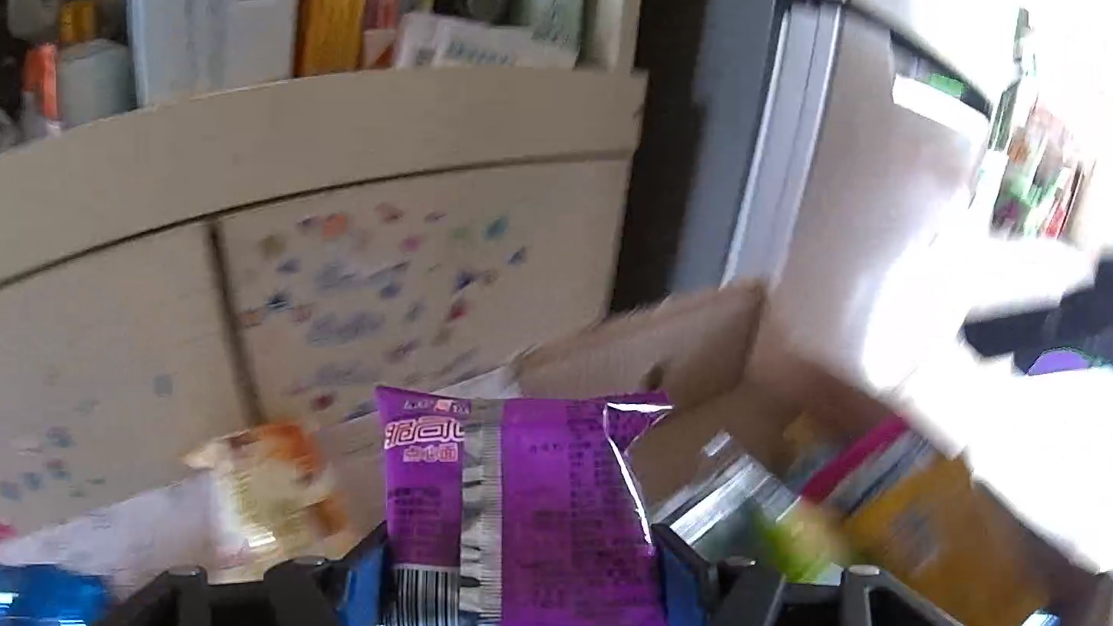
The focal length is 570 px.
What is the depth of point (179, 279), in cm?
23.5
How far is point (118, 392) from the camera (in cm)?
24.1
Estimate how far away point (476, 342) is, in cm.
37.4
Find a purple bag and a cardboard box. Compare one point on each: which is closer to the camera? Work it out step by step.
Purple bag: pixel (523, 549), depth ≈ 12.2 cm
Cardboard box: pixel (211, 1), depth ≈ 17.2 cm
Depths: 12.2 < 17.2
Closer: purple bag
